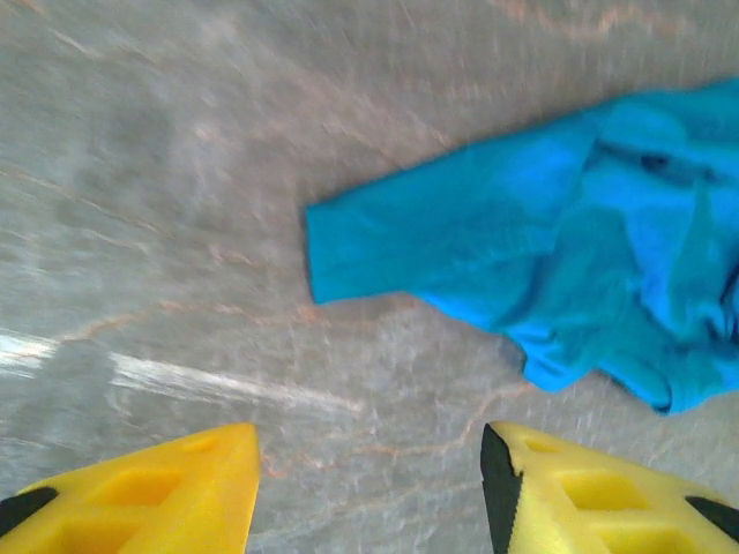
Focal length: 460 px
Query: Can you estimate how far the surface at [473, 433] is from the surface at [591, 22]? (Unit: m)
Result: 0.288 m
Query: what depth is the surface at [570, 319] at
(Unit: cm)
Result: 31.3 cm
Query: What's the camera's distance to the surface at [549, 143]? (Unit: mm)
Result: 268 mm
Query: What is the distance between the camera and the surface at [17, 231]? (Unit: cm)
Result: 18.4 cm
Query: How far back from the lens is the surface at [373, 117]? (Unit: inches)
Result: 9.3 in
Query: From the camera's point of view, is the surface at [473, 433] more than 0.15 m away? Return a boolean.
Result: true
